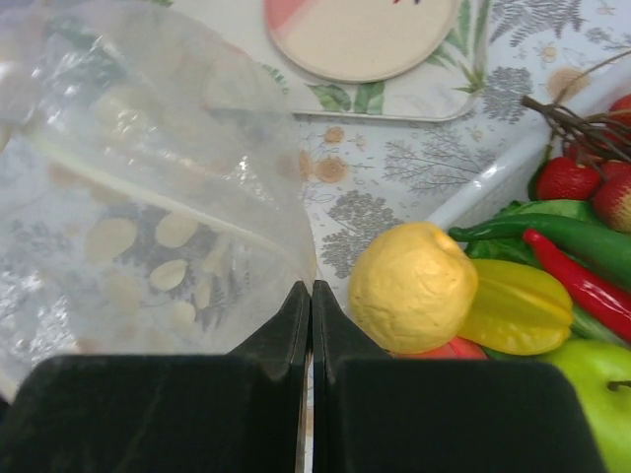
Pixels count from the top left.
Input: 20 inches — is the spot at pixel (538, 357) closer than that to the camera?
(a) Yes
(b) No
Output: a
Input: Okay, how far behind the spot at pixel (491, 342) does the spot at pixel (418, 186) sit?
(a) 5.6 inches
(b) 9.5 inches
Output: a
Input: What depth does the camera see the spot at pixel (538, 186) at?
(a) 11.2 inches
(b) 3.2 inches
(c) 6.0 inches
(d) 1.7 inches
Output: a
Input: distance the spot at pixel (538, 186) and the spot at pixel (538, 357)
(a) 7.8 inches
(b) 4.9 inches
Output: b
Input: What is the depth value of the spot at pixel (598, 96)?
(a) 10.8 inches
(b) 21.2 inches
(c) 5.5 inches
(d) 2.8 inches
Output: a
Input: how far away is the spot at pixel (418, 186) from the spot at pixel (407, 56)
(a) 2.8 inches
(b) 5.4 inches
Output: b
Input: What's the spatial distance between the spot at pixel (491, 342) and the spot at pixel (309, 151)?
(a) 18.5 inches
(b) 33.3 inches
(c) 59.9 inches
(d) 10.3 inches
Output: d
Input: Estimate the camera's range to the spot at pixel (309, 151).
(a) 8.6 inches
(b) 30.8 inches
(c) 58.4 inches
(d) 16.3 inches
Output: d
